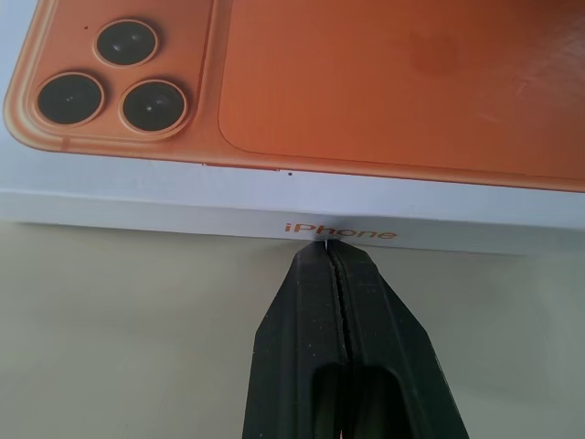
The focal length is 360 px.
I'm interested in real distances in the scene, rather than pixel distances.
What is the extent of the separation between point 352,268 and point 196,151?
4.4 centimetres

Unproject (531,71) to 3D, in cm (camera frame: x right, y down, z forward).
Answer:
(6.4, -4.0, 9.5)

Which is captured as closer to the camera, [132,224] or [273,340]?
[273,340]

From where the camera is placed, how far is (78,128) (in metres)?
0.08

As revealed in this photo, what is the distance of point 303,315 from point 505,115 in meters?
0.07

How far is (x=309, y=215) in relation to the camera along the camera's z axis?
82 mm

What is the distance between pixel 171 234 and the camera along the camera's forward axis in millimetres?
106

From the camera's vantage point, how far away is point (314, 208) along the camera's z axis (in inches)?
3.20

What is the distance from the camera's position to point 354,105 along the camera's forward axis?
0.09 meters

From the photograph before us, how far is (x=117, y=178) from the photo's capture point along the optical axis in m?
0.08

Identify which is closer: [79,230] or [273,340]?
[273,340]

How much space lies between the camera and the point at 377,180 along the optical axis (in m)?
0.08

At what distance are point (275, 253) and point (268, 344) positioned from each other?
4.3cm

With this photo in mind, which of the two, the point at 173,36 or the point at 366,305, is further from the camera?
the point at 173,36

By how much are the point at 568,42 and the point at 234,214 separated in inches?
4.05

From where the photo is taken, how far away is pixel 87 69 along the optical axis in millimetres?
87

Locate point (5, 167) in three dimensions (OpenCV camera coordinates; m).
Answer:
(-0.065, -0.012, 0.080)

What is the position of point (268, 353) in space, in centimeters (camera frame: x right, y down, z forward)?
(-0.4, 2.3, 6.1)

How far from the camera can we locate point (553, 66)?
0.314ft

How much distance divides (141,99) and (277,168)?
0.04 m
